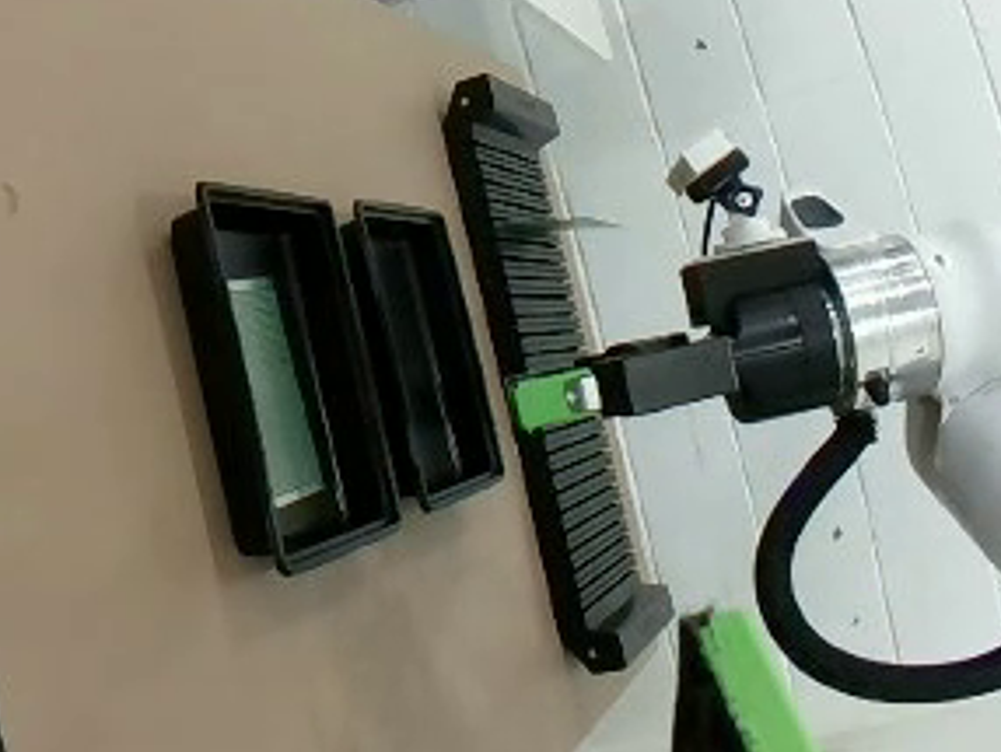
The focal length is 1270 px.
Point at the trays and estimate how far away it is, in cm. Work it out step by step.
Position in the image: (309, 382)
Edges: (244, 191), (322, 561)
Size in the image = sqrt((322 - 244)^2 + (561 - 191)^2) = 378 px
Physical size: about 18.8 cm
Distance = focal length * physical size / size in the image = 1270 * 18.8 / 378 = 63.2 cm
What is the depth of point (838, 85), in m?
1.980
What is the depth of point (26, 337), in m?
0.489
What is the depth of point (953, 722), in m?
1.845
